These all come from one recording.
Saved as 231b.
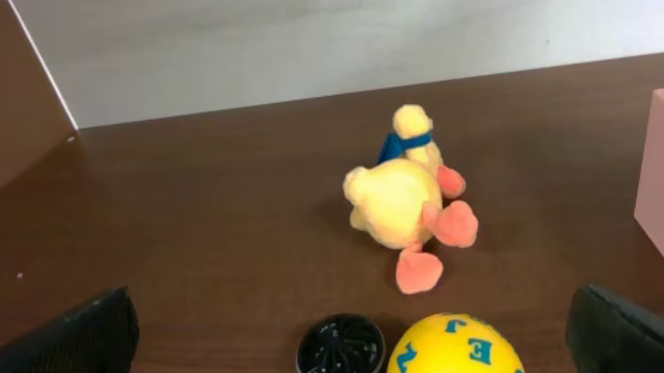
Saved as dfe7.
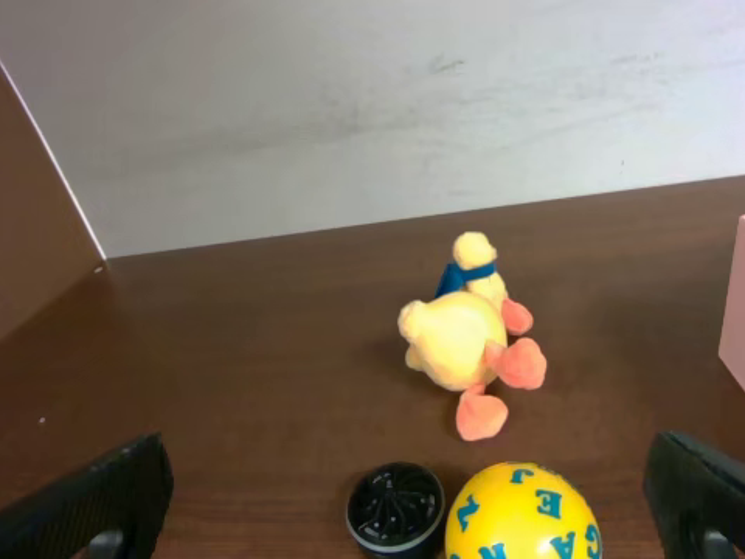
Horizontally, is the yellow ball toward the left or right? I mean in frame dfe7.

right

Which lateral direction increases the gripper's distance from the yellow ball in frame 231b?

left

